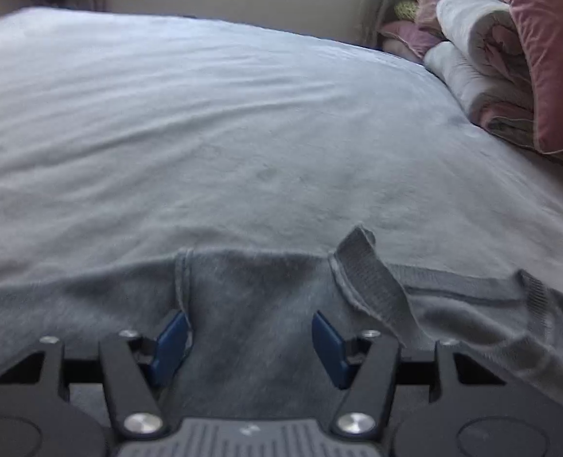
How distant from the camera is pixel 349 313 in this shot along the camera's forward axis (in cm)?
18.5

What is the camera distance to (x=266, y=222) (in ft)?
0.79

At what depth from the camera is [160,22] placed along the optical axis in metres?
0.90

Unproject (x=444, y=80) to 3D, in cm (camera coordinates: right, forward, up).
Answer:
(44.5, 85.0, 39.4)

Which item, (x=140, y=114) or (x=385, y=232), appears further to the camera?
(x=140, y=114)

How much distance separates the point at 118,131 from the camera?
11.90 inches

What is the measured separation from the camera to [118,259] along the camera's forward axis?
0.614 feet

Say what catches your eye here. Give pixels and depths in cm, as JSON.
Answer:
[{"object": "grey knitted sweater", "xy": [263, 292], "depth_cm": 18.5}, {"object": "folded cuff", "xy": [369, 272], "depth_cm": 20.5}]

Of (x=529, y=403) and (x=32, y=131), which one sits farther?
(x=32, y=131)

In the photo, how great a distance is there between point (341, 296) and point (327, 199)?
0.10 m

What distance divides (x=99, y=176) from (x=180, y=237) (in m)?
0.09

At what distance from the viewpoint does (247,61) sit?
61.0cm

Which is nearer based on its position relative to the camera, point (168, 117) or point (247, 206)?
point (247, 206)

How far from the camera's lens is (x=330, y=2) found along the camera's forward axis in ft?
5.96

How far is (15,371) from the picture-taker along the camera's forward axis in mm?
69

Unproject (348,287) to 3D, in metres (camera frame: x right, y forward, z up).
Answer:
(0.038, 0.199, -0.033)

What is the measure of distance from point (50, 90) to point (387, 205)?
416 millimetres

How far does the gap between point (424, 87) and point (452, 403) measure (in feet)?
2.75
